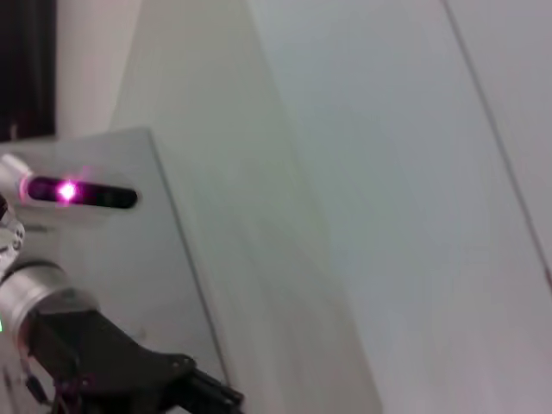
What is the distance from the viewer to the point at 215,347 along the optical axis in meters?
1.937

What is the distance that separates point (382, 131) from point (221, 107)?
0.764 metres

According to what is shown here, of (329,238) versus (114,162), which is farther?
(114,162)

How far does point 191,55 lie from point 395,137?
0.939 metres

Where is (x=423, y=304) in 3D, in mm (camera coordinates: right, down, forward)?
(178, 121, 662)

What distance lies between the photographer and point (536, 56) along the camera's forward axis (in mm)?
456

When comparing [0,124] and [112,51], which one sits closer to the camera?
[112,51]

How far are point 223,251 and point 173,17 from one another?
68.2 cm

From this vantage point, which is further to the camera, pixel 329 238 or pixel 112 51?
pixel 112 51

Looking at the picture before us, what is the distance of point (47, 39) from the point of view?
283.1 centimetres

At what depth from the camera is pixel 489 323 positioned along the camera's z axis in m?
0.571

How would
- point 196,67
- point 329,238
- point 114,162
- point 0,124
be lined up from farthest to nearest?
point 0,124 > point 114,162 > point 196,67 > point 329,238

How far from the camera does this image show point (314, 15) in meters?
0.718

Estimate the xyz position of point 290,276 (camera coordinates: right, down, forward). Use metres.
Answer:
(0.020, 0.160, 1.227)

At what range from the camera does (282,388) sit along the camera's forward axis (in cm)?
142.8

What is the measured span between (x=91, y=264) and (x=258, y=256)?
81.1 cm

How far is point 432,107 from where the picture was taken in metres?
0.568

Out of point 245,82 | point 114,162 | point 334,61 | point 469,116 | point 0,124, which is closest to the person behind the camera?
point 469,116

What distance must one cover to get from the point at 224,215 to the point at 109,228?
2.004 ft

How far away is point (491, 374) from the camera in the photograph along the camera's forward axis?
1.926 ft

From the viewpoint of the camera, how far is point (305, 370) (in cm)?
126.5

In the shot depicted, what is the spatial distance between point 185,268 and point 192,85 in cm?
75.0

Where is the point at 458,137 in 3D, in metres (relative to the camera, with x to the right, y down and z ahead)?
(0.184, -0.074, 0.547)
